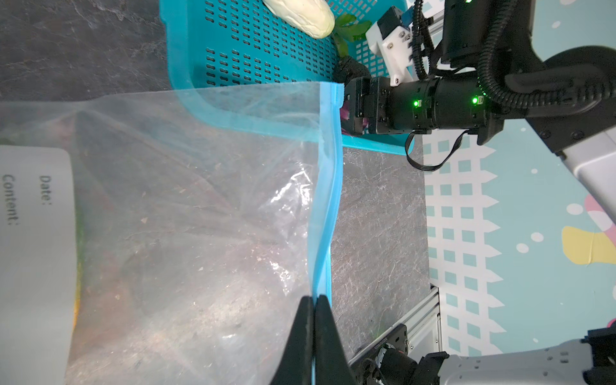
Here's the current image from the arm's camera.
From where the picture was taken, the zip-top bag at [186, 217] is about 24 centimetres away.
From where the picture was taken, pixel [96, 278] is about 19 centimetres away.
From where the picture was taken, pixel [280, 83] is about 32 centimetres away.
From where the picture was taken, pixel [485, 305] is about 56 centimetres away.
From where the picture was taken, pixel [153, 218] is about 22 centimetres away.
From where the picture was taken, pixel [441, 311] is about 64 centimetres away.
